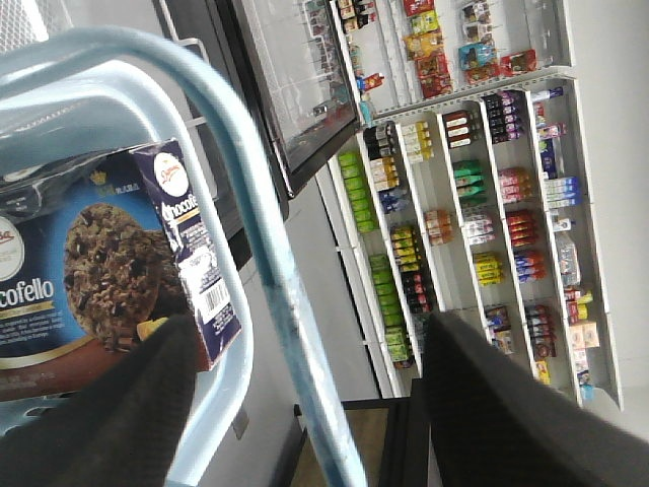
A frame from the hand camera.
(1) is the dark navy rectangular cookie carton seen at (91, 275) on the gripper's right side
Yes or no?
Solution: No.
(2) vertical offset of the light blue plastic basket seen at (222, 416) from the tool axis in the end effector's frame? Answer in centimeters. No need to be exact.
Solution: Down 13cm.
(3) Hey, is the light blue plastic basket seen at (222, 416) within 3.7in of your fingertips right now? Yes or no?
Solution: No.
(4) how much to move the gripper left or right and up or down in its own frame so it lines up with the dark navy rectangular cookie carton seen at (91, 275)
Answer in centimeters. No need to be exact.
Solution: Left 11cm, then down 5cm.
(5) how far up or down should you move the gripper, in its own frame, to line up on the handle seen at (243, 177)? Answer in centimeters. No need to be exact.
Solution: Up 4cm.
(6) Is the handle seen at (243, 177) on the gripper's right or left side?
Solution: Left.
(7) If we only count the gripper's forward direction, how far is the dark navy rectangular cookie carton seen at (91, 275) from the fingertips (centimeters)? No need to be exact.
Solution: 14cm.
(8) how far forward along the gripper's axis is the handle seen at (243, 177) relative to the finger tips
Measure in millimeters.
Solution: 17mm.
